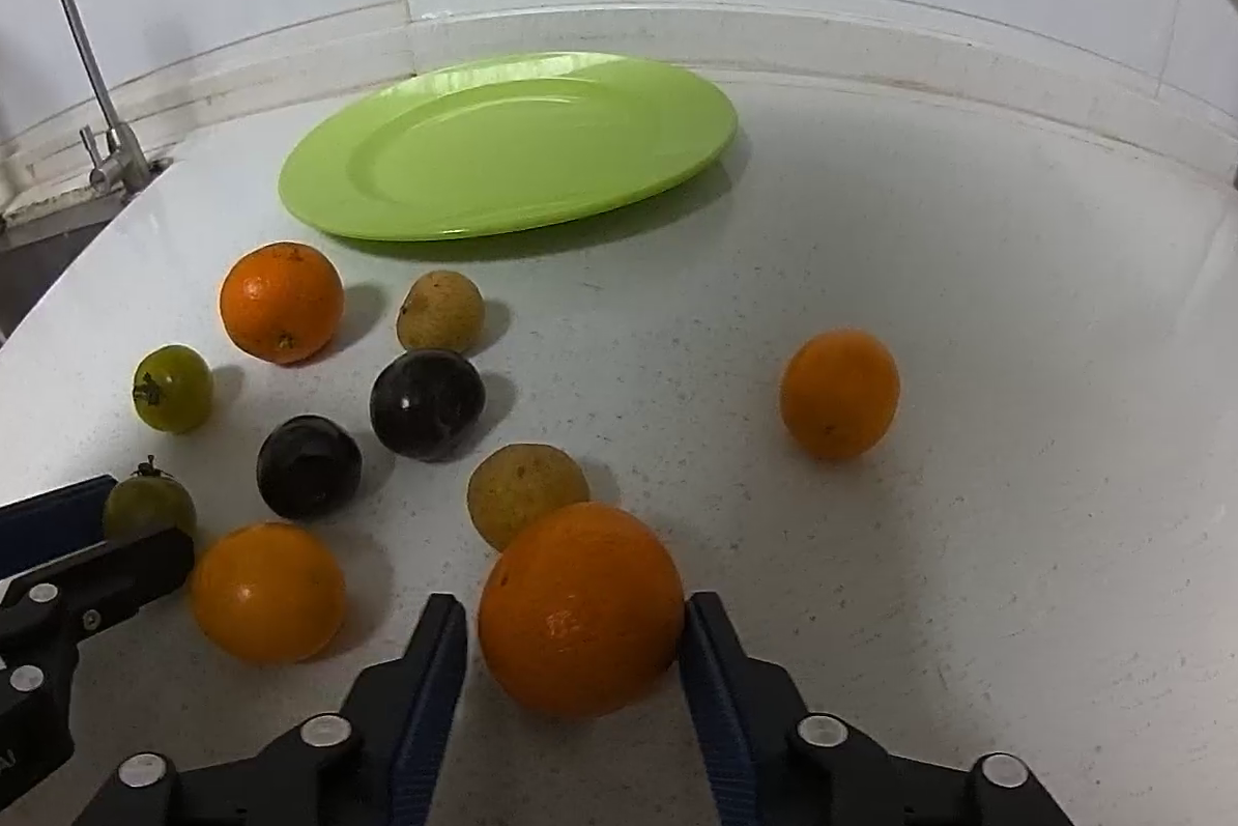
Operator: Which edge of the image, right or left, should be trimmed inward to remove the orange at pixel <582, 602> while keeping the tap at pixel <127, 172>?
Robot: right
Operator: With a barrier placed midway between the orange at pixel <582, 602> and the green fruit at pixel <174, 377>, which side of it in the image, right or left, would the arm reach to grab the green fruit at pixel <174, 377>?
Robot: left
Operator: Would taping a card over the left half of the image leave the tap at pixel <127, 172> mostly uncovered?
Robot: no
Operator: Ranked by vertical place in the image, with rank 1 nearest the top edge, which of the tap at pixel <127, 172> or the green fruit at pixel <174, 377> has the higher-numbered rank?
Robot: the green fruit
